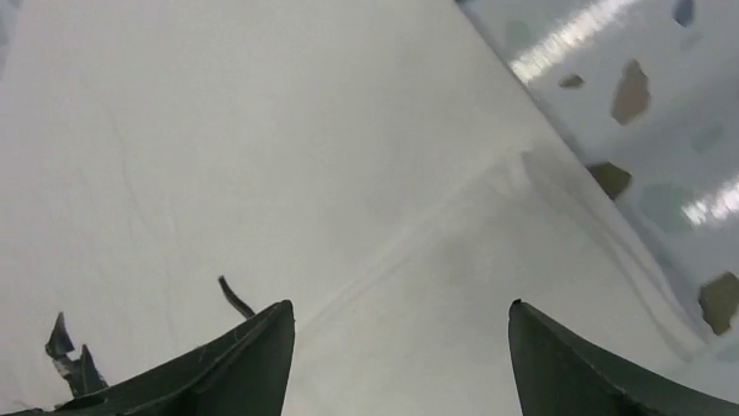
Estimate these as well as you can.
- Horizontal alignment with the white cloth at (255,116) requires moving which way, left or right?
= left
- Would a 6 cm advance of the TCP along its approach vector fall short of the white cloth at (255,116)?
= Yes.
